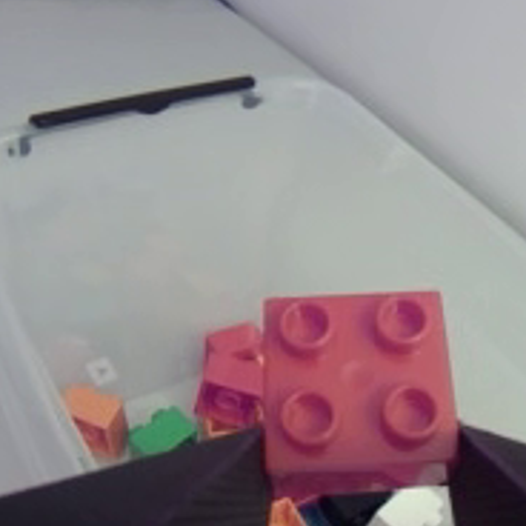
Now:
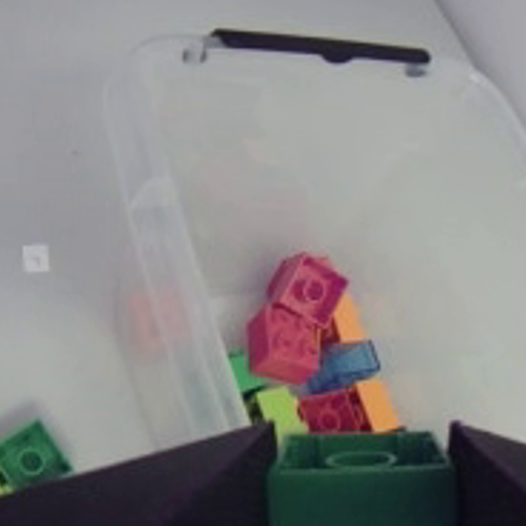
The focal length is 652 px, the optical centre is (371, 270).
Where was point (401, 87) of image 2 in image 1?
[242, 118]
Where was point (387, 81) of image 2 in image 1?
[224, 117]
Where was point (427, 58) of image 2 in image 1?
[252, 82]
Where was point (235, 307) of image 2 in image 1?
[182, 400]
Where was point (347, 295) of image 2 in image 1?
hidden
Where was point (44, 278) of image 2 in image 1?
out of view
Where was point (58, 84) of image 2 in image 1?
out of view
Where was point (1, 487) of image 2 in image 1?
out of view
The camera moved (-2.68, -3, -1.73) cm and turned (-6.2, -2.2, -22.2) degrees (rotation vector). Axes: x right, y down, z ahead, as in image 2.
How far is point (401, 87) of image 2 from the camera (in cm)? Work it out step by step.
Match in image 1: (242, 118)
Lens distortion: too large to triangulate
Estimated depth ≈ 29.9 cm
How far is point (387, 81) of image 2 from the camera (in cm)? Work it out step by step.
Match in image 1: (224, 117)
Lens distortion: too large to triangulate
Estimated depth ≈ 29.0 cm
